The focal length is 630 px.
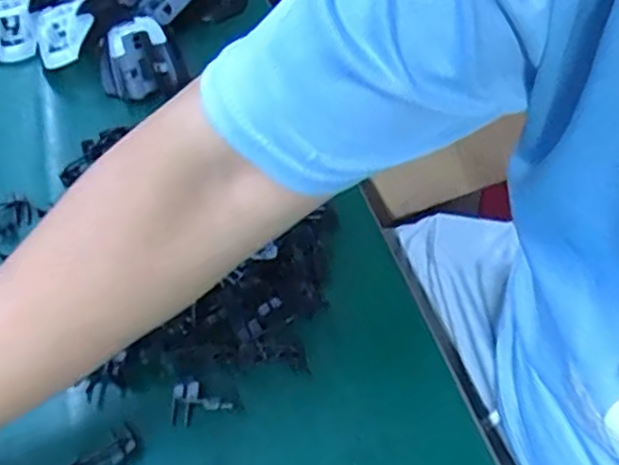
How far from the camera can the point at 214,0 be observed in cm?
61.9

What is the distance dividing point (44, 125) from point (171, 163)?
0.328 meters

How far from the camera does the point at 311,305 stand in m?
0.441

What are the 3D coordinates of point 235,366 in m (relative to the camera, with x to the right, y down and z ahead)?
(-0.049, 0.087, 0.419)

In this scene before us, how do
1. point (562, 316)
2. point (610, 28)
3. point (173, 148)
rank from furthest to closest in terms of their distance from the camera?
point (562, 316), point (173, 148), point (610, 28)

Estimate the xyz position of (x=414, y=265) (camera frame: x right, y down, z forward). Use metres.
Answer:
(0.092, 0.028, 0.570)

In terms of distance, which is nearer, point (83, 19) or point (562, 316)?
point (562, 316)

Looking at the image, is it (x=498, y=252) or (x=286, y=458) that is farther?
(x=498, y=252)

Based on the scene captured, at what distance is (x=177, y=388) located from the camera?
0.404m

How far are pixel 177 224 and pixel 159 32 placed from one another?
34.5 centimetres

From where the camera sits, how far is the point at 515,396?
48.0 centimetres

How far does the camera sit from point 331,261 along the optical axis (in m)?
0.457

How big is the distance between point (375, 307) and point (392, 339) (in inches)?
0.98

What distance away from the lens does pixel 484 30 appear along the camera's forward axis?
0.787 ft

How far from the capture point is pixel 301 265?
0.442m

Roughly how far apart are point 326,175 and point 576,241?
157mm

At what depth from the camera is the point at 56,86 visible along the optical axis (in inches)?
22.50

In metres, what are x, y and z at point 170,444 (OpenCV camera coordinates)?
(-0.086, 0.131, 0.396)

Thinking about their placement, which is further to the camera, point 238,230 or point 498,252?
point 498,252

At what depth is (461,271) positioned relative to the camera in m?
0.543

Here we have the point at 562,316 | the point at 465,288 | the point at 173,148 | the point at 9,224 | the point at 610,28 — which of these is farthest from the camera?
the point at 465,288

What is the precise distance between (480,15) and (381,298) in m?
0.261

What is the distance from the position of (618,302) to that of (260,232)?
198 millimetres
